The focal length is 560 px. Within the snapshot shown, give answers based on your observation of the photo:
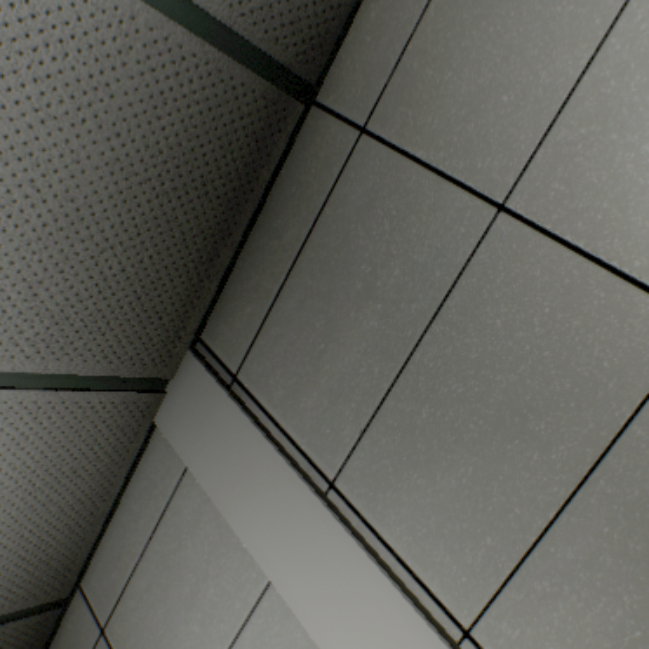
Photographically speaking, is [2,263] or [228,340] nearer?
[2,263]

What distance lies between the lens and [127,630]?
6.46ft

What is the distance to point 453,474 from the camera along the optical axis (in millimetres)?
1224

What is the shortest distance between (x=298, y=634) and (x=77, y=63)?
1449mm

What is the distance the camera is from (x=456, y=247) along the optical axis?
1.29 m

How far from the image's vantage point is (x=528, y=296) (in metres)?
1.16

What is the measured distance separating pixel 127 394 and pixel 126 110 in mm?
850

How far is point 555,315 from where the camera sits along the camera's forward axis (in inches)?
43.8

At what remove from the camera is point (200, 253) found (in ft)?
5.56

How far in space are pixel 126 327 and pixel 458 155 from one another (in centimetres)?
104

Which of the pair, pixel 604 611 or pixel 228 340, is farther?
pixel 228 340

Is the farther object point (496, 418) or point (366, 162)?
point (366, 162)

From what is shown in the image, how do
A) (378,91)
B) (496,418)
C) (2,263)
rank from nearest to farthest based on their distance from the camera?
1. (496,418)
2. (2,263)
3. (378,91)

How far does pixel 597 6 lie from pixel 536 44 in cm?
14

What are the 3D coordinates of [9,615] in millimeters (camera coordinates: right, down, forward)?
(-1086, 1025, 2054)

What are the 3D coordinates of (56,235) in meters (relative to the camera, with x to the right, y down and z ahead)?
(-0.62, -0.20, 1.43)

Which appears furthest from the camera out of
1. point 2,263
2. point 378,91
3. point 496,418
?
point 378,91

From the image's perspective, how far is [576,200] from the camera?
111 centimetres

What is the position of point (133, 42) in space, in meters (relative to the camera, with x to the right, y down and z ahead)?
(-0.40, -0.60, 1.30)

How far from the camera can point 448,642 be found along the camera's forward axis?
1.15 metres

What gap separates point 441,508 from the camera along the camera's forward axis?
1.23 metres

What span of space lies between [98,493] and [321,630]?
3.20 ft

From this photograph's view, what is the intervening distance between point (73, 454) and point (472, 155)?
1.47 metres
